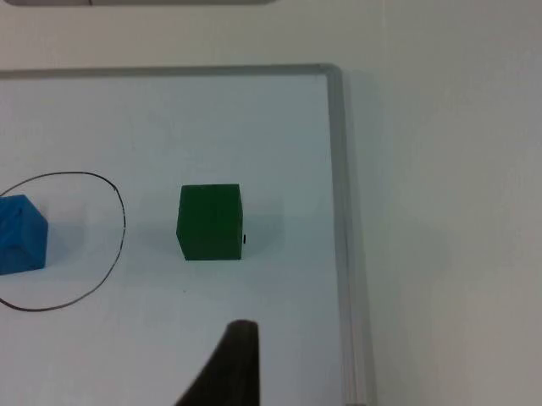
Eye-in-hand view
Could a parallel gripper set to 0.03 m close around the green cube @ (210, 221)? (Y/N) N
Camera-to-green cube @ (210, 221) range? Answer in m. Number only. 0.412
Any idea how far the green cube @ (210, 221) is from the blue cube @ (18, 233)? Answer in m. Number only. 0.155
